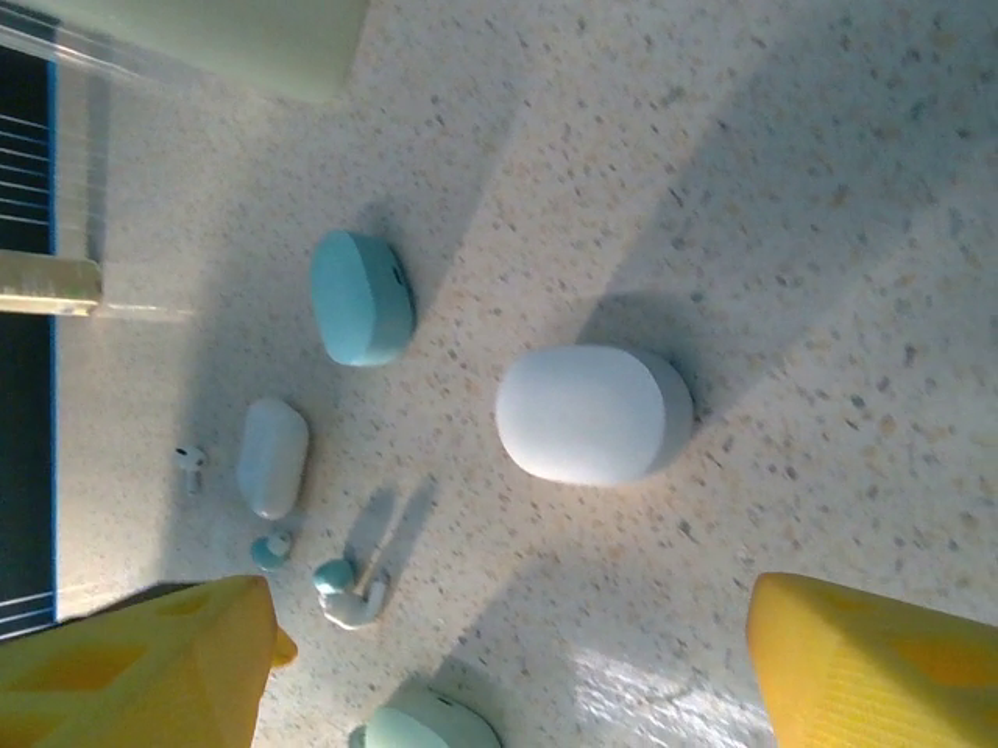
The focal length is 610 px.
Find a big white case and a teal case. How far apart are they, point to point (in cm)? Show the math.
Big white case: pixel (593, 412), depth ≈ 17.0 cm
Teal case: pixel (362, 296), depth ≈ 24.4 cm
Gap across the image ≈ 9.1 cm
Depth gap = 24.4 - 17.0 = 7.4 cm
Total distance = sqrt(gap across the image^2 + depth gap^2) = sqrt(9.1^2 + 7.4^2) = 11.7 cm
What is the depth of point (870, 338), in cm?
14.8
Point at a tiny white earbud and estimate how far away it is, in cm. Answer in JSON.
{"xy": [191, 465], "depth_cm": 39.3}
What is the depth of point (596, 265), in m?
0.200
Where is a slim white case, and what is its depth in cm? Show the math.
Location: (273, 455)
Opposite edges: (262, 517), (282, 400)
Size in pixels = sqrt((282 - 262)^2 + (517 - 400)^2) = 119 px
Physical size ≈ 6.1 cm
Depth = focal length * physical size / size in pixels = 610 * 6.1 / 119 = 31.3 cm
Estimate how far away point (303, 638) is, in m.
0.320
